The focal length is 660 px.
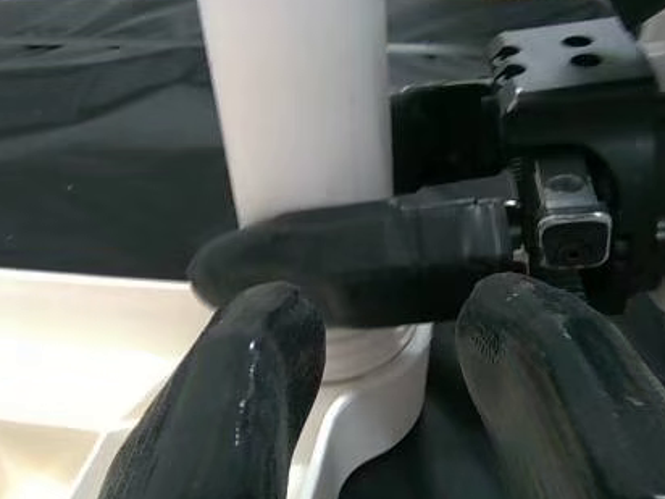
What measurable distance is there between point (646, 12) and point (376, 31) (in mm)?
49

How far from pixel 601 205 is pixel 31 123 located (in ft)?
1.140

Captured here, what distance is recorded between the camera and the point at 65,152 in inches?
13.45

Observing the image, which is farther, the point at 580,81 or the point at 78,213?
the point at 78,213

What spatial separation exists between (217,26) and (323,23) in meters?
0.021

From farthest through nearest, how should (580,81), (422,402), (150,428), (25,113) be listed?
(25,113) → (422,402) → (580,81) → (150,428)

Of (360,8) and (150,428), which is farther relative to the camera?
(360,8)

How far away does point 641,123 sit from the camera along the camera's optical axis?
11.8 cm

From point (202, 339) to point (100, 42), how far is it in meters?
0.466

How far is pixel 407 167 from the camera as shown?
6.55 inches

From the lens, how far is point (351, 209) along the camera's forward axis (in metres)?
0.129

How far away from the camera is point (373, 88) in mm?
133

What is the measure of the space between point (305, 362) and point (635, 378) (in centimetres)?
4.5

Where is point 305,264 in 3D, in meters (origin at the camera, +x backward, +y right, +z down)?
(-0.128, -0.005, 0.003)

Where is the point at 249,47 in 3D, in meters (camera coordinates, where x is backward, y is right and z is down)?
(-0.125, -0.016, -0.038)

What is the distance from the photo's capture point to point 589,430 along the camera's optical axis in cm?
6.2

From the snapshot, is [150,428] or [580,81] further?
[580,81]

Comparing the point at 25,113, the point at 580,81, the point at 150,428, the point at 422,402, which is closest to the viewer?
the point at 150,428

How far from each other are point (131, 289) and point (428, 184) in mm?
88

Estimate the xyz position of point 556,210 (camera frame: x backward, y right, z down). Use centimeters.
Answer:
(-11.4, 3.9, -0.7)

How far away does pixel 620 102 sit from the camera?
11.9 cm

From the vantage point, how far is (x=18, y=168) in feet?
1.082

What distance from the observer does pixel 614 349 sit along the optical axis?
0.071m
